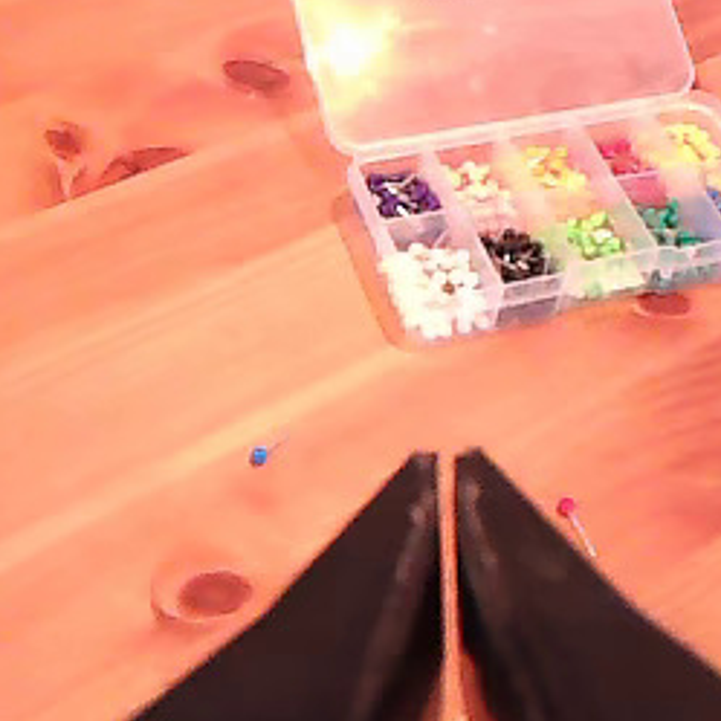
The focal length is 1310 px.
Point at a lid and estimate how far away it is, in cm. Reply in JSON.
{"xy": [444, 39], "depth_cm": 46.3}
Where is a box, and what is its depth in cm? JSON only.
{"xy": [502, 76], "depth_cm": 45.2}
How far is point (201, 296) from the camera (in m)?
0.37
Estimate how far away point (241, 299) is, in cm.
37.1
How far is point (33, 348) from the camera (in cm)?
35.1
